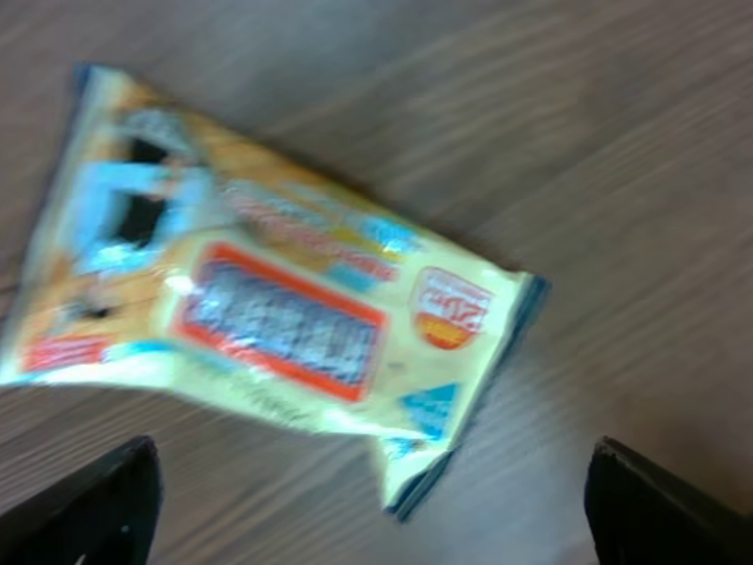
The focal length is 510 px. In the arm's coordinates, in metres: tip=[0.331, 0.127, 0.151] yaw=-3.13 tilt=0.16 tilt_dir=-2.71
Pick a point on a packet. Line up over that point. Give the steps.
Packet: at (234, 289)
Spot straight below the gripper: (325, 241)
Offset right in the picture ≈ -0.041 m
Offset up in the picture ≈ -0.019 m
Picture right, in the arm's axes = (cos(yaw), sin(yaw)) = (cos(-3.13), sin(-3.13)) = (-1.000, -0.012)
Picture up, in the arm's axes = (-sin(yaw), cos(yaw)) = (0.012, -1.000)
Move = offset right × picture right + offset up × picture up = -0.041 × (-1.000, -0.012) + (-0.019) × (0.012, -1.000) = (0.041, 0.019) m
Target = tip + move = (0.331, 0.127) + (0.041, 0.019) = (0.372, 0.146) m
Length of the move = √(0.041² + 0.019²) = 0.045 m
Lined up already (within 0.02 m)? 0.045 ≥ 0.02, so no
